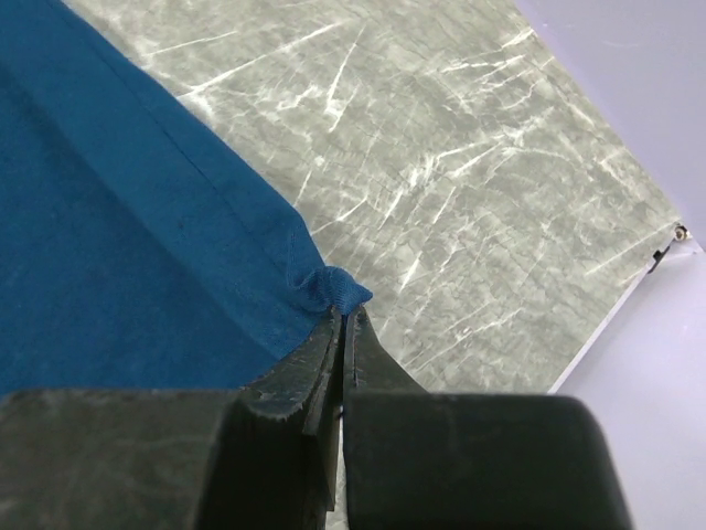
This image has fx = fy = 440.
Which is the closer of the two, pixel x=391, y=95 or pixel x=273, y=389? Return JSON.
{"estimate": "pixel x=273, y=389"}
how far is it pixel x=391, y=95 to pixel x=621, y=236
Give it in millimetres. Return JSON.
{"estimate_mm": 175}
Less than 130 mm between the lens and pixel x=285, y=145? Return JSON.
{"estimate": false}
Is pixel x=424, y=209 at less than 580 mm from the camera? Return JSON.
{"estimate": true}
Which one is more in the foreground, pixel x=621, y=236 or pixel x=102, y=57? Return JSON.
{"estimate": "pixel x=102, y=57"}
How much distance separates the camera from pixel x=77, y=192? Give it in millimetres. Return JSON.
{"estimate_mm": 194}
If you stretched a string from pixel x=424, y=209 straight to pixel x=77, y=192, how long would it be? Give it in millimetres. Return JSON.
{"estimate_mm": 171}
